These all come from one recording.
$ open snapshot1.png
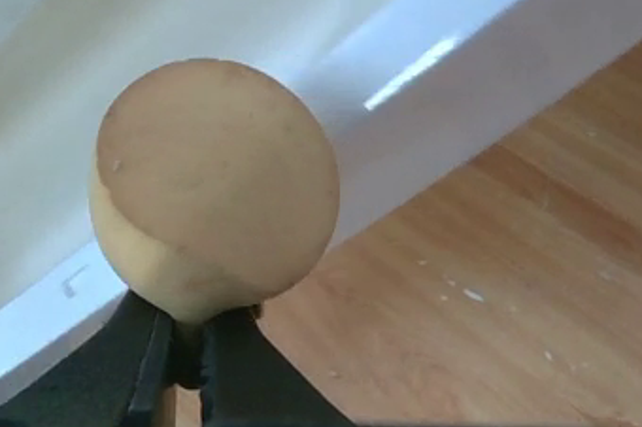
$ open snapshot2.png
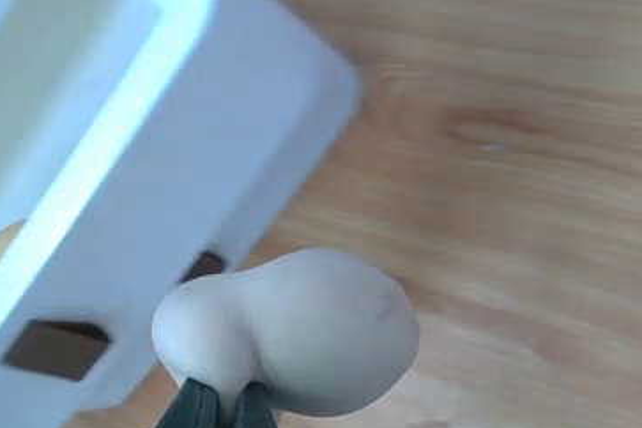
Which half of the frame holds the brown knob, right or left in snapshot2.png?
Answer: left
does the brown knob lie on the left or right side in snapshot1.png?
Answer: left
